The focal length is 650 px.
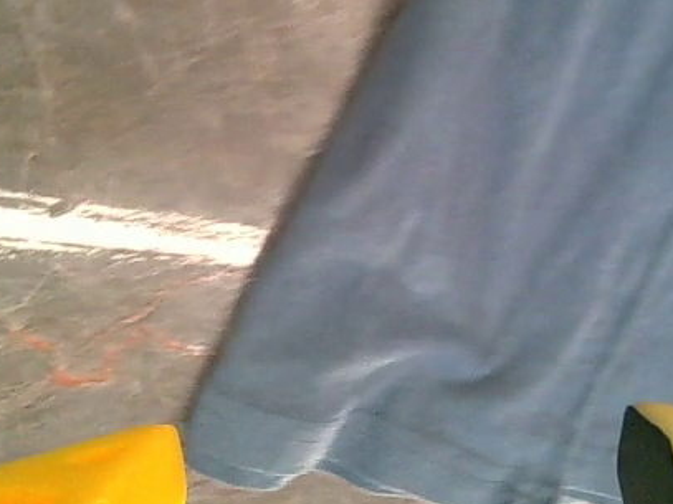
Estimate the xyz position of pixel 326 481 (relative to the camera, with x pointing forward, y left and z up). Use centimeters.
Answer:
(21.0, 0.3, -7.1)

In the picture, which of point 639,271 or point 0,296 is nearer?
point 0,296

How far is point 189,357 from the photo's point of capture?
17.3 cm

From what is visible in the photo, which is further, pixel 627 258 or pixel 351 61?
pixel 627 258

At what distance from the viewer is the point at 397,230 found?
6.89 inches

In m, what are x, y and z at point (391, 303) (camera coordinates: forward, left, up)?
(0.186, -0.016, -0.014)

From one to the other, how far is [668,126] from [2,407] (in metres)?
0.197

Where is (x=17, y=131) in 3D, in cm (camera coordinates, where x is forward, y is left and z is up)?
(13.5, 6.4, 2.5)

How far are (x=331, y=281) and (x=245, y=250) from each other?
0.085 feet

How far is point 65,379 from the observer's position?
0.541ft

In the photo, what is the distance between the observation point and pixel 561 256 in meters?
0.199

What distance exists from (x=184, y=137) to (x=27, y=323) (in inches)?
2.20

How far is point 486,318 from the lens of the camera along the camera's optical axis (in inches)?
7.87

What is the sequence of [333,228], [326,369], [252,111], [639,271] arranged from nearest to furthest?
[252,111] < [333,228] < [326,369] < [639,271]

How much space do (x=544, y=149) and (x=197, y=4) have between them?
10.1 cm

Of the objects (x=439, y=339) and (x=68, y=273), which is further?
(x=439, y=339)

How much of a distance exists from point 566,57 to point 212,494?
0.159 m

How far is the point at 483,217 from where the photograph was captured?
182mm

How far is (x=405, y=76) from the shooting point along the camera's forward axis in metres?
0.155

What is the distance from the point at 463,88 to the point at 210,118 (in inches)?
2.50

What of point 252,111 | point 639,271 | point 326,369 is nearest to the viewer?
point 252,111

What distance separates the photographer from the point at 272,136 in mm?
152

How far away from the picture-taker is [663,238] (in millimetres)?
210
